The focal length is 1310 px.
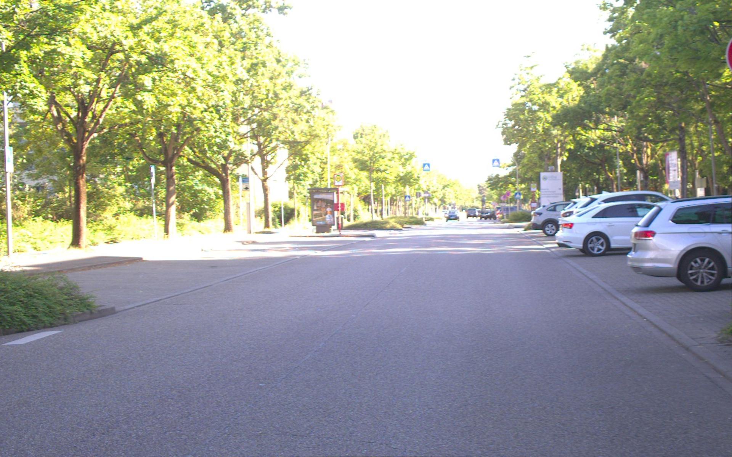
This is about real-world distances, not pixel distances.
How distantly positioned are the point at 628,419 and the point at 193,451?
311 centimetres

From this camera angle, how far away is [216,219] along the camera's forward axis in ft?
247

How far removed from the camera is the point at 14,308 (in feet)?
54.6

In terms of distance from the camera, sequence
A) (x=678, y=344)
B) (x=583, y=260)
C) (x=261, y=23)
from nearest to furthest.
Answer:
(x=678, y=344) < (x=583, y=260) < (x=261, y=23)

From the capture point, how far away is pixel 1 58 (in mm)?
29791

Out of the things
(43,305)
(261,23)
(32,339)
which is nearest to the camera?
(32,339)

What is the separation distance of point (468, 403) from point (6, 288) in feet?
28.7

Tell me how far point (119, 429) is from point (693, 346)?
6.76m

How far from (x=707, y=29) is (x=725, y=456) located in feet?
77.4

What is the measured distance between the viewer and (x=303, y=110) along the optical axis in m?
52.7

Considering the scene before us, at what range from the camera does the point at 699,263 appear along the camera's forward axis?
20207 millimetres

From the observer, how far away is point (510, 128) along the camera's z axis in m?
78.3

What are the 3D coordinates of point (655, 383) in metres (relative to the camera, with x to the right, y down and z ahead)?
(2.46, 1.34, 11.00)

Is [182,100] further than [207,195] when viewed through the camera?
No

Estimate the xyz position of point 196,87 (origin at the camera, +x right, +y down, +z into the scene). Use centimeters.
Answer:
(-561, -455, 4386)

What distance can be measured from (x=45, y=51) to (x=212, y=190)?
1682 inches

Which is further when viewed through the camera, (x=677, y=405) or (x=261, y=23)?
(x=261, y=23)

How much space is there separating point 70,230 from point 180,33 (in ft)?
35.7

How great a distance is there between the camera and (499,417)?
938cm

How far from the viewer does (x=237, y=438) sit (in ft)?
28.3

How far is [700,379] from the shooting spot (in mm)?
11202

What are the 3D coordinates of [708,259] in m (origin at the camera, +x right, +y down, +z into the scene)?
(5.32, 0.55, 20.16)
